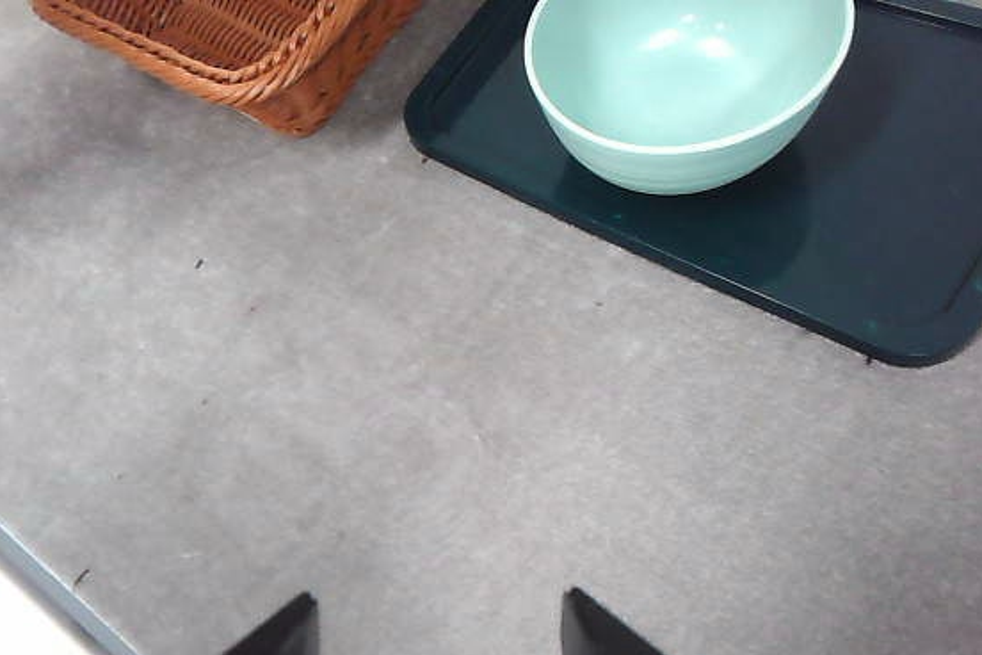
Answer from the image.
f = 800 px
Compared with the fingertips, the bowl at column 689, row 80 sits off to the side by 11.3cm right.
The side-to-side move that centers the gripper on the tray at column 849, row 234 is 16.2cm right.
In the wrist camera image, pointing straight at the bowl at column 689, row 80 requires the gripper to move up.
